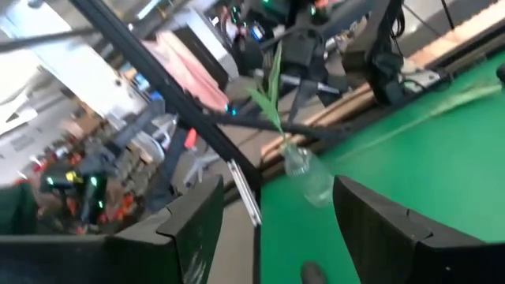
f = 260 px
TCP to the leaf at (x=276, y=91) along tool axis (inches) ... 10.5
